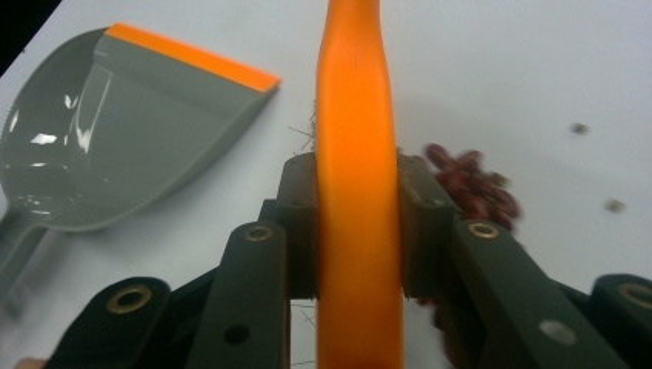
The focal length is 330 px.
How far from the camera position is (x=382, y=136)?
76mm

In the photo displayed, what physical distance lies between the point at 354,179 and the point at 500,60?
0.16 metres

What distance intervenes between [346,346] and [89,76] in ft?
0.96

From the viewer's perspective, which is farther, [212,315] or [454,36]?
[454,36]

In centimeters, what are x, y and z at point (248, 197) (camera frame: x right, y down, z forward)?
(-4.6, 0.7, 20.0)

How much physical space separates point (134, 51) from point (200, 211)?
0.484 feet

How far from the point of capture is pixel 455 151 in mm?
174

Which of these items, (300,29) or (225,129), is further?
(300,29)

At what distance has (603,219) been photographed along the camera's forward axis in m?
0.15

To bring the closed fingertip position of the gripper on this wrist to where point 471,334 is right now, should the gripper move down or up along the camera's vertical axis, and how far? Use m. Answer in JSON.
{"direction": "down", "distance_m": 0.022}

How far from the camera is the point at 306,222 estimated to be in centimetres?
7.5

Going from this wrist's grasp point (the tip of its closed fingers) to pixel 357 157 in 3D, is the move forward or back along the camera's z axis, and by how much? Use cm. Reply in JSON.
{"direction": "back", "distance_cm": 3.8}

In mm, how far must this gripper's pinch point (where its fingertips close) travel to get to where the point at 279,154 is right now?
101

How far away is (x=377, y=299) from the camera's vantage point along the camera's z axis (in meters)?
0.08

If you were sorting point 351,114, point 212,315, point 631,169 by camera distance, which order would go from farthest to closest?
point 631,169, point 351,114, point 212,315

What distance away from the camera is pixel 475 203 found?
16.2cm

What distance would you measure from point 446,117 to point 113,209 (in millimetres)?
210

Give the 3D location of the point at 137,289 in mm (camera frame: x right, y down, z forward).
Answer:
(-35, 20, 62)

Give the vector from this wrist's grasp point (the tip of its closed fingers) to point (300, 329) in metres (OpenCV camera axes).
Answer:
(-0.021, 0.065, 0.057)

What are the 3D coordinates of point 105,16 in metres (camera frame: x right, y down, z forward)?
(-0.190, -0.147, 0.286)

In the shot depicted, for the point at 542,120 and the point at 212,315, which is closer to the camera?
the point at 212,315

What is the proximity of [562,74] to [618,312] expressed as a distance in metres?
0.16

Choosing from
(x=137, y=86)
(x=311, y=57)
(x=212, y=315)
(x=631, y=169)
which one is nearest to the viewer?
(x=212, y=315)

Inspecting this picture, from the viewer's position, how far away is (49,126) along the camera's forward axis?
0.802ft

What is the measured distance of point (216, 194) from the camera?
0.677ft

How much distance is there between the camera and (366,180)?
75mm

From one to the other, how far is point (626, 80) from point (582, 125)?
31mm
